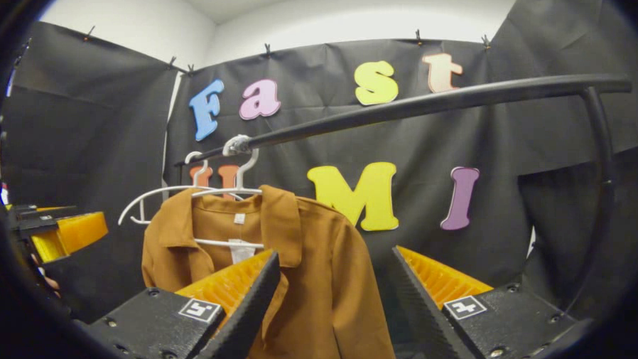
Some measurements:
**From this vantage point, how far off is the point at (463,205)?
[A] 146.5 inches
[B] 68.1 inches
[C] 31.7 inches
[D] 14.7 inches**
C

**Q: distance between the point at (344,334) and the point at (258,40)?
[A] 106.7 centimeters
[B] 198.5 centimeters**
B

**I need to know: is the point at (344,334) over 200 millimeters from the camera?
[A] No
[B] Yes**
B

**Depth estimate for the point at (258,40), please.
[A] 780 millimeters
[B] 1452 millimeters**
B

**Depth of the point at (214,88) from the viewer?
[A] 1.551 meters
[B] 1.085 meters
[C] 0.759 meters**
B

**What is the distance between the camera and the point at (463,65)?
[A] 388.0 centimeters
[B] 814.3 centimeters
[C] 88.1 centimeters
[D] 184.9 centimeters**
C

